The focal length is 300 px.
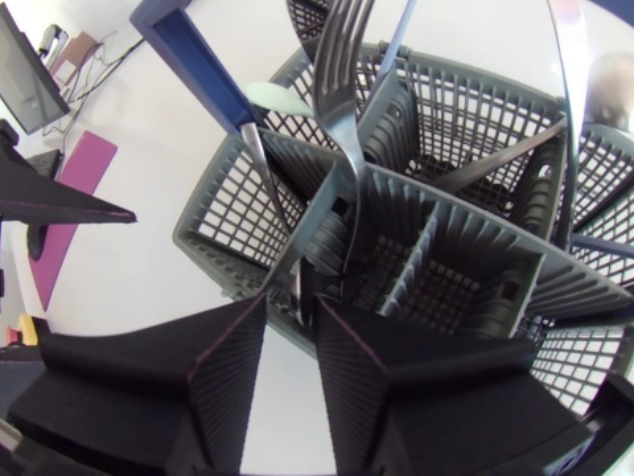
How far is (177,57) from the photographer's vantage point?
0.092m

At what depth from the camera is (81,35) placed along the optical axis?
1.135m

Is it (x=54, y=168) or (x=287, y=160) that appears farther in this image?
(x=54, y=168)

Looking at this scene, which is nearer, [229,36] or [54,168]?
[229,36]

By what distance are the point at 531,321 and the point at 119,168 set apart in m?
0.546

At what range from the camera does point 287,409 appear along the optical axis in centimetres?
21.3

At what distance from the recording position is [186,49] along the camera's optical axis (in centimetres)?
9.4

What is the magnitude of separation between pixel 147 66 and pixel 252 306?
665mm

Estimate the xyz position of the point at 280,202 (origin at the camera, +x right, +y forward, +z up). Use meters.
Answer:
(-0.022, 0.181, 0.021)

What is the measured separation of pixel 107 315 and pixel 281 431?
26.9cm

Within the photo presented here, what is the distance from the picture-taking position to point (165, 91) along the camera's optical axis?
1.373ft

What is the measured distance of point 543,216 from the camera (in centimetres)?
10.5

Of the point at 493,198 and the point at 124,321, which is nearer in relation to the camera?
the point at 493,198

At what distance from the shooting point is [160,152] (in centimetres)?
36.4

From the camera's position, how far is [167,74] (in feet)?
1.450

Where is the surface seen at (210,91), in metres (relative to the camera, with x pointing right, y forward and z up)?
(-0.047, 0.118, 0.066)

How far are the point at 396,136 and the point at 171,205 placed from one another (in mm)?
271

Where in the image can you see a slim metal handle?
(305, 294)
